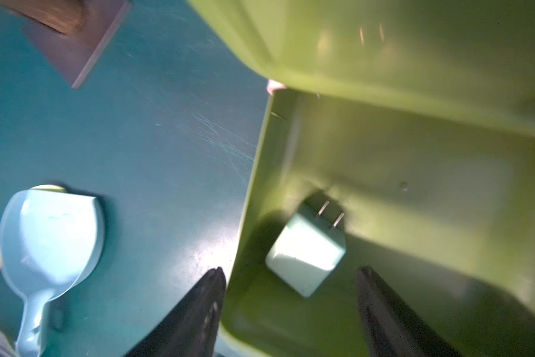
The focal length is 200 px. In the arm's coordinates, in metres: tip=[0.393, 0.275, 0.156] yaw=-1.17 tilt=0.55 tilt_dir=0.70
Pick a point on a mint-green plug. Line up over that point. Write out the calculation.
Mint-green plug: pixel (305, 250)
Where the gripper would land: (303, 253)
Gap right in the picture ≈ 0.001 m
Gap up in the picture ≈ 0.003 m
Picture right, in the arm's axes = (cos(yaw), sin(yaw)) = (cos(-1.17), sin(-1.17)) = (0.390, -0.921)
Picture up, in the arm's axes = (-sin(yaw), cos(yaw)) = (0.921, 0.390)
Move = gap right × picture right + gap up × picture up = 0.001 × (0.390, -0.921) + 0.003 × (0.921, 0.390) = (0.003, 0.000) m
Target = tip + move = (0.393, 0.275) + (0.003, 0.000) = (0.396, 0.275) m
Length of the move = √(0.003² + 0.000²) = 0.003 m
Lined up already (within 0.02 m)? 0.003 < 0.02, so yes
